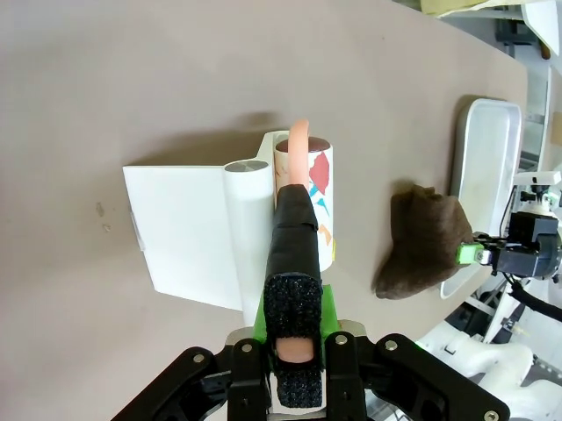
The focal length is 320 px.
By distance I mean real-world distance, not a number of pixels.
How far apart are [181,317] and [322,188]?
168mm

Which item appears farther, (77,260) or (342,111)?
(342,111)

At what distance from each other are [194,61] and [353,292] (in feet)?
1.06

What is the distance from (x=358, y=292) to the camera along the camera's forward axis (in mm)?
409

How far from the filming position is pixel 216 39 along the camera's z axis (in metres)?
0.20

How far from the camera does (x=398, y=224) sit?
393 millimetres

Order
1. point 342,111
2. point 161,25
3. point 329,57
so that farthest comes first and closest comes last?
point 342,111 > point 329,57 > point 161,25

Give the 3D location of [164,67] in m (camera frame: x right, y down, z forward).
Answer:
(-0.083, -0.108, 0.185)

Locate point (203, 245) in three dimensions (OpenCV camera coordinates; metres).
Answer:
(-0.053, 0.012, 0.197)

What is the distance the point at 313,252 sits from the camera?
12.4 cm

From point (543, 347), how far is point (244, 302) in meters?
4.51

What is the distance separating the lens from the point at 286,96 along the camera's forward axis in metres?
0.25

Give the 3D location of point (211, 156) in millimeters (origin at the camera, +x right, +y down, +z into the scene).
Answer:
(-57, -53, 230)

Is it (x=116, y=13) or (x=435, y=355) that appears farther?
(x=435, y=355)

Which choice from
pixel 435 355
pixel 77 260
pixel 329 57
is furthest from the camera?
pixel 435 355

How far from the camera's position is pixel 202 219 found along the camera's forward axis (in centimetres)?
18.9

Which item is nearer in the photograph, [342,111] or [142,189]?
[142,189]

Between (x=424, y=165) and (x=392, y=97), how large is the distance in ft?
0.40

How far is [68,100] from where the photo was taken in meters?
0.16

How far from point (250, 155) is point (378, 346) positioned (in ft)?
0.61

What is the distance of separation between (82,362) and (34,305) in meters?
0.07

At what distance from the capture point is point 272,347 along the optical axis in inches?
4.55

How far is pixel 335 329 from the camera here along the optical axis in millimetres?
118
